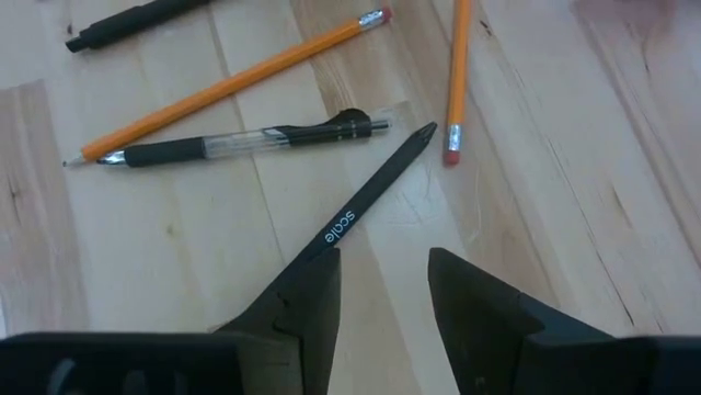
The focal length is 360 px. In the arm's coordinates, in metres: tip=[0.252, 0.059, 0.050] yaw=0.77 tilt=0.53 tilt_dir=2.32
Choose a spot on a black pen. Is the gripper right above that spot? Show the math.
Black pen: at (340, 225)
Where the gripper would land: (372, 261)
Gap right in the image ≈ -0.016 m
Gap up in the image ≈ 0.017 m
Image right, in the arm's axes = (cos(yaw), sin(yaw)) = (cos(0.77), sin(0.77)) = (0.718, 0.696)
Image up, in the arm's axes = (-sin(yaw), cos(yaw)) = (-0.696, 0.718)
Move = gap right × image right + gap up × image up = -0.016 × (0.718, 0.696) + 0.017 × (-0.696, 0.718) = (-0.023, 0.001) m
Goal = tip + move = (0.252, 0.059) + (-0.023, 0.001) = (0.229, 0.060) m
Distance to move = √((-0.023)² + 0.001²) = 0.023 m
Lined up (within 0.02 m)? 0.023 ≥ 0.02, so no
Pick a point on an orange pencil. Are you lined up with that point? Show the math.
Orange pencil: at (225, 88)
Where the gripper would land: (372, 261)
Gap right in the image ≈ -0.077 m
Gap up in the image ≈ 0.087 m
Image right, in the arm's axes = (cos(yaw), sin(yaw)) = (cos(0.77), sin(0.77)) = (0.718, 0.696)
Image up, in the arm's axes = (-sin(yaw), cos(yaw)) = (-0.696, 0.718)
Move = gap right × image right + gap up × image up = -0.077 × (0.718, 0.696) + 0.087 × (-0.696, 0.718) = (-0.116, 0.009) m
Goal = tip + move = (0.252, 0.059) + (-0.116, 0.009) = (0.136, 0.068) m
Distance to move = √((-0.116)² + 0.009²) = 0.116 m
Lined up (within 0.02 m)? 0.116 ≥ 0.02, so no
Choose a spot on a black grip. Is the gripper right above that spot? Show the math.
Black grip: at (183, 149)
Where the gripper would land: (372, 261)
Gap right in the image ≈ -0.093 m
Gap up in the image ≈ 0.052 m
Image right, in the arm's axes = (cos(yaw), sin(yaw)) = (cos(0.77), sin(0.77)) = (0.718, 0.696)
Image up, in the arm's axes = (-sin(yaw), cos(yaw)) = (-0.696, 0.718)
Move = gap right × image right + gap up × image up = -0.093 × (0.718, 0.696) + 0.052 × (-0.696, 0.718) = (-0.103, -0.027) m
Goal = tip + move = (0.252, 0.059) + (-0.103, -0.027) = (0.149, 0.032) m
Distance to move = √((-0.103)² + (-0.027)²) = 0.106 m
Lined up (within 0.02 m)? 0.106 ≥ 0.02, so no
